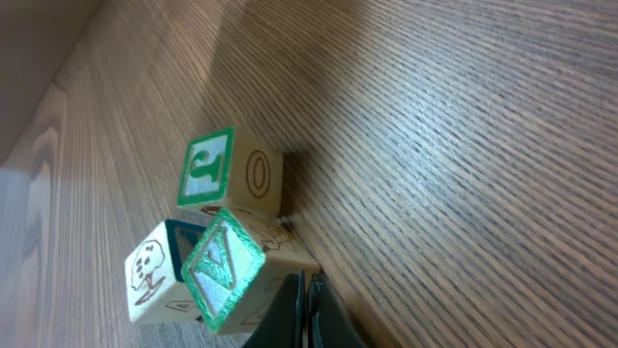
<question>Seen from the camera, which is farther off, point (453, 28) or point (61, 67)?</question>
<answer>Point (61, 67)</answer>
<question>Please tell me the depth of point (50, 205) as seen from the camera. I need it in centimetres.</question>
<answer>31.2cm</answer>
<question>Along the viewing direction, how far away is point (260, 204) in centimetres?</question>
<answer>12.2cm</answer>
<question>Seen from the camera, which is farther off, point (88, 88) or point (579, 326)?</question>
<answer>Point (88, 88)</answer>
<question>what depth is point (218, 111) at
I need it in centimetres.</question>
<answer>18.2cm</answer>
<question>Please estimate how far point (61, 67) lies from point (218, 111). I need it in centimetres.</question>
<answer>47.9cm</answer>
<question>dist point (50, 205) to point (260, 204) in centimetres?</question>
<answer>30.6cm</answer>
